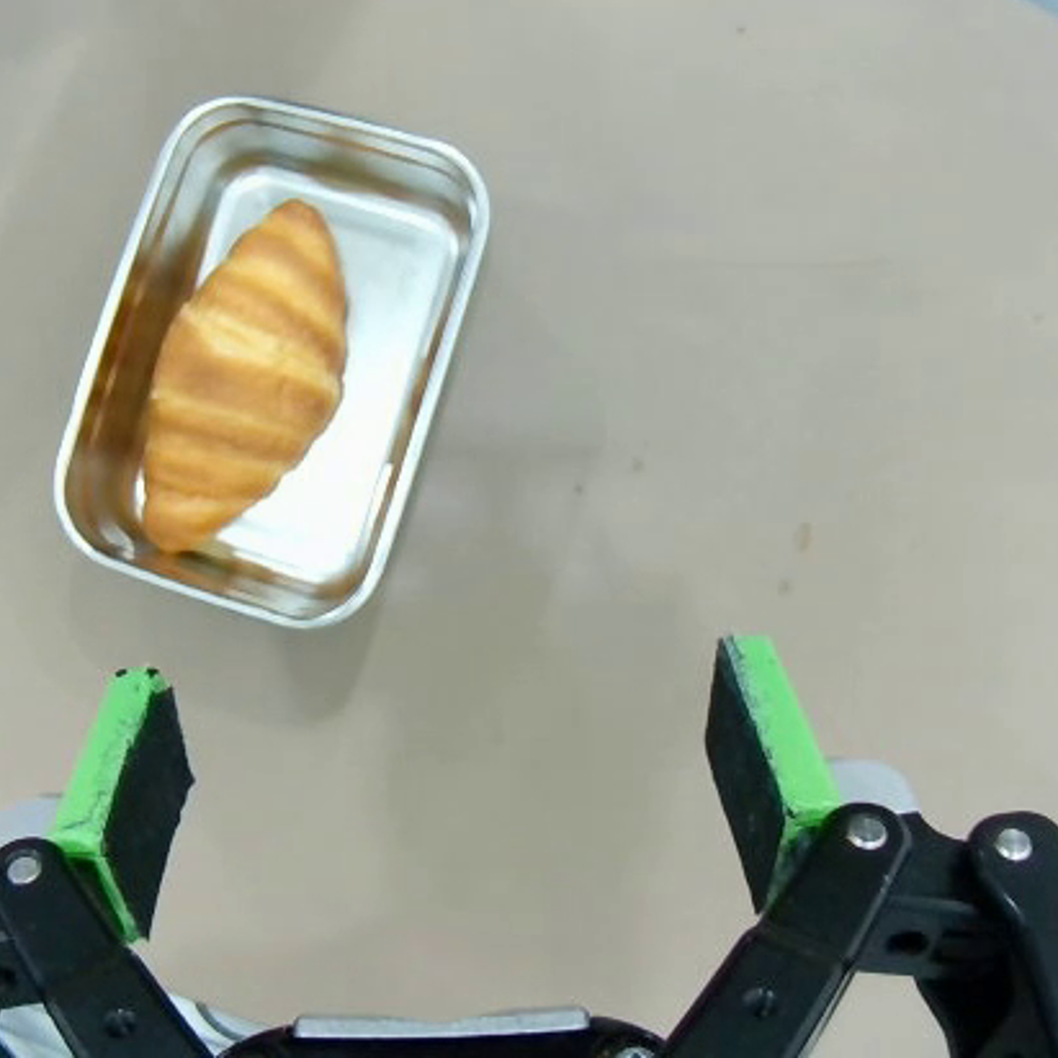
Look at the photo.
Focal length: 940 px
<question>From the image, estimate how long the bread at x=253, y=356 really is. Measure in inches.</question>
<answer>5in</answer>
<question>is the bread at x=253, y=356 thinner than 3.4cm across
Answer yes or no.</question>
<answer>No</answer>
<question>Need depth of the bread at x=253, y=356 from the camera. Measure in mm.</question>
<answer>336mm</answer>
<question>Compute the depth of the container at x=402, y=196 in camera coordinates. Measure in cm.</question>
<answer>38cm</answer>
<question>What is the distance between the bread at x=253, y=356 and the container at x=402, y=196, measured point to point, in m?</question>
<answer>0.10m</answer>
